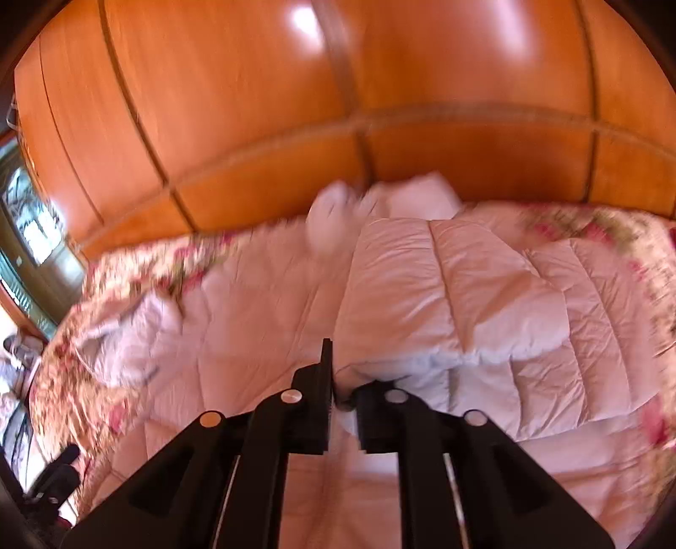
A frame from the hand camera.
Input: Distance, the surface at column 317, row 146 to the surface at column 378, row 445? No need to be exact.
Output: 374 millimetres
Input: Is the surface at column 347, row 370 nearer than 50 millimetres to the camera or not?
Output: No
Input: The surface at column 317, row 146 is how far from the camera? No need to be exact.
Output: 345 millimetres
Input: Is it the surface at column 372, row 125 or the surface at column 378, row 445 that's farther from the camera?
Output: The surface at column 372, row 125
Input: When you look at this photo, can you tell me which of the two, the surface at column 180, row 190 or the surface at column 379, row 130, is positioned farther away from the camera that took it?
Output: The surface at column 180, row 190
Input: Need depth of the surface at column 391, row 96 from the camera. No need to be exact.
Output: 271 millimetres
